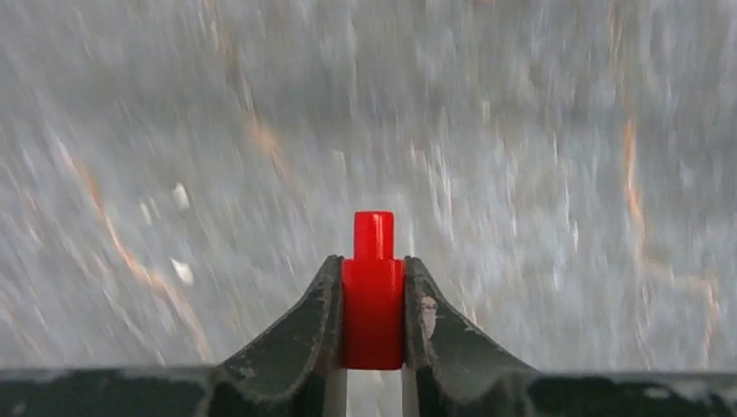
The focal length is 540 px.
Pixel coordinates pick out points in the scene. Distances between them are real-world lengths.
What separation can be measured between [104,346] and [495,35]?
11.31 inches

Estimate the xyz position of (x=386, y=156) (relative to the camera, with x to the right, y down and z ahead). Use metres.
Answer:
(0.009, -0.024, 0.255)

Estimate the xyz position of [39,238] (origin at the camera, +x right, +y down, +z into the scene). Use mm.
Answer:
(-181, 17, 298)

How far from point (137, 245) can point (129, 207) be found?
2.3cm

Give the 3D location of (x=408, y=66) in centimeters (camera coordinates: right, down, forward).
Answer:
(1.8, -6.2, 23.4)

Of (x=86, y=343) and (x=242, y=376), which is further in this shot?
(x=86, y=343)

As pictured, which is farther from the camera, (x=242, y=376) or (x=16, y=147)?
(x=16, y=147)

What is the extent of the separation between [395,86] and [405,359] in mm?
156

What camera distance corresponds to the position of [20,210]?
29.1 cm

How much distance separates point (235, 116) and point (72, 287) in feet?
0.50

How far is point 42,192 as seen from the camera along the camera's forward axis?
28.4cm

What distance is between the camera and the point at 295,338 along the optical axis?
0.09 meters

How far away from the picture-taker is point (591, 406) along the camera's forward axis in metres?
0.03

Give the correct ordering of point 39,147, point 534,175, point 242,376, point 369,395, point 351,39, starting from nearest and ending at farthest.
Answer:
point 242,376, point 351,39, point 534,175, point 39,147, point 369,395

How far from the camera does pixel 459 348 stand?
0.277 ft

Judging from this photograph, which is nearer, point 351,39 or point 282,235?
point 351,39

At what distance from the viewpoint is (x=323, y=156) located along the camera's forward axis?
0.26 metres

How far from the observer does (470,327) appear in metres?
0.09

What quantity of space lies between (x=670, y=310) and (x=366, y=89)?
0.643ft

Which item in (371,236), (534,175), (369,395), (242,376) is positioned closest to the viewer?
(242,376)

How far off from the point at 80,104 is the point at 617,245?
10.66 inches

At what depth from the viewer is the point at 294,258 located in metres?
0.29

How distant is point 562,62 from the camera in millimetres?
225
